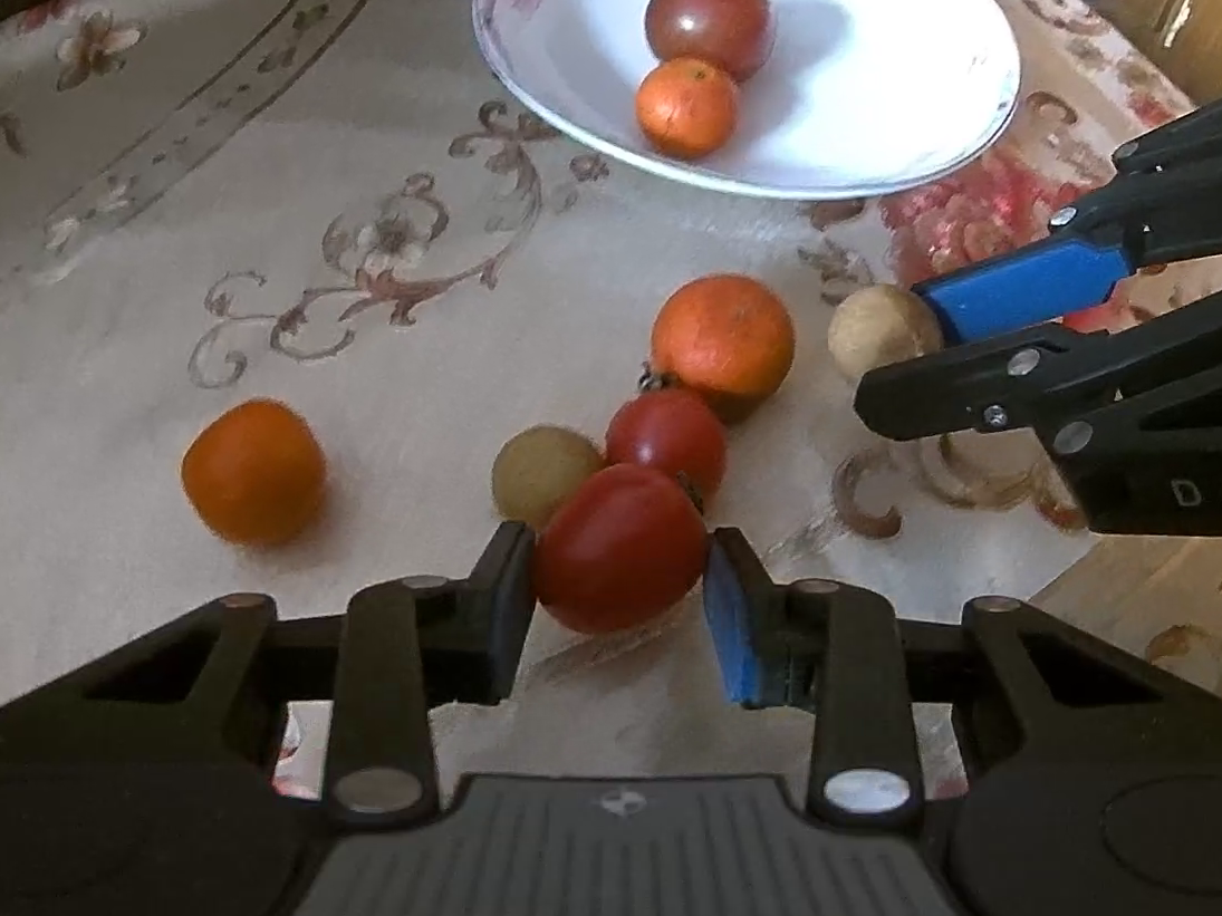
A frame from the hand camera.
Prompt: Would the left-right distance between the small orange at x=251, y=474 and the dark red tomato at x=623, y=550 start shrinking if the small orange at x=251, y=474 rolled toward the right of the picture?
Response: yes

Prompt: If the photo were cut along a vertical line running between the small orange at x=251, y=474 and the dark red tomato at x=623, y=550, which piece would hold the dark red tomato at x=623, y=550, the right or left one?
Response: right

